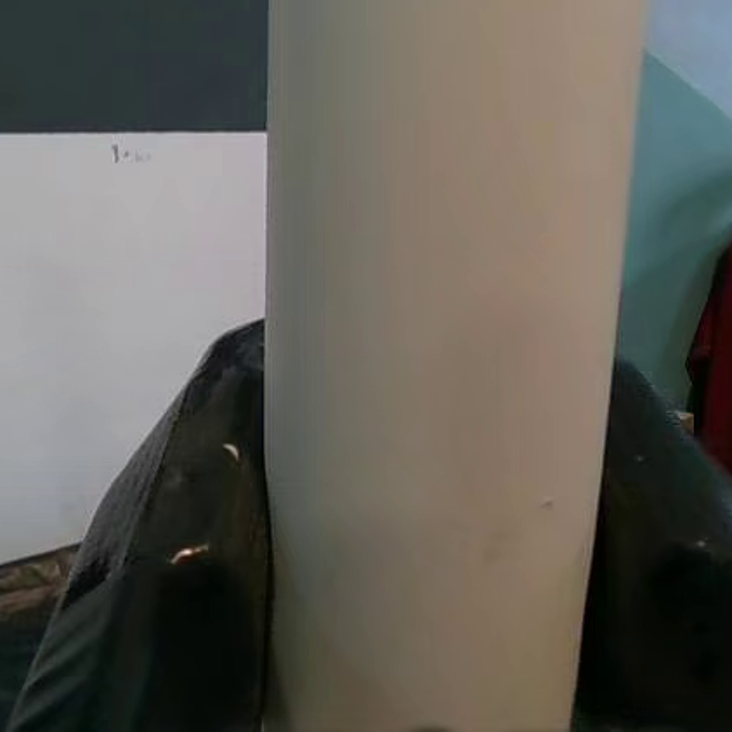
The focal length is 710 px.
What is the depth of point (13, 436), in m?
0.60
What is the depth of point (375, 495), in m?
0.06
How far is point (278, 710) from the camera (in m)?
0.07
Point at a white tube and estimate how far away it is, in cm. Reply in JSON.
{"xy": [458, 39], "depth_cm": 5.5}
